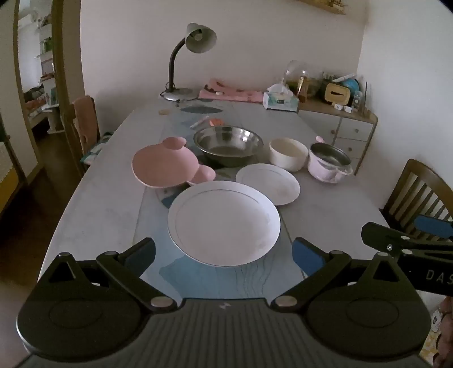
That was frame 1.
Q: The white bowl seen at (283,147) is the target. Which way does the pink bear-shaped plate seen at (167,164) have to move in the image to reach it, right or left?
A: right
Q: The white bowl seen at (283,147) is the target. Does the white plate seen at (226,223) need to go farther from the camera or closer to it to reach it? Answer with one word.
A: farther
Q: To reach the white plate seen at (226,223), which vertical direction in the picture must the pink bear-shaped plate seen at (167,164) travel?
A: down
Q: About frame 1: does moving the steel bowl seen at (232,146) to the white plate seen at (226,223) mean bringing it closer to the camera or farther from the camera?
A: closer
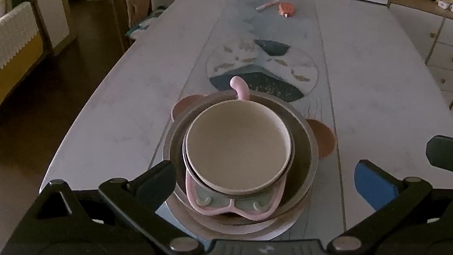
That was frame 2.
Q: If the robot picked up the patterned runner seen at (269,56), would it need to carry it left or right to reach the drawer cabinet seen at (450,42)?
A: right
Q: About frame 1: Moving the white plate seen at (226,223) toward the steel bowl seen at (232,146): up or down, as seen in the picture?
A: up
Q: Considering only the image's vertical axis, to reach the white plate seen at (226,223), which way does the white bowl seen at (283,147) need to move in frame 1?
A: down
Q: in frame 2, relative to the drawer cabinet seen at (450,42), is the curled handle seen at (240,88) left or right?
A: left
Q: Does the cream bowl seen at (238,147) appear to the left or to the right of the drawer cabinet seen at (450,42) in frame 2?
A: left
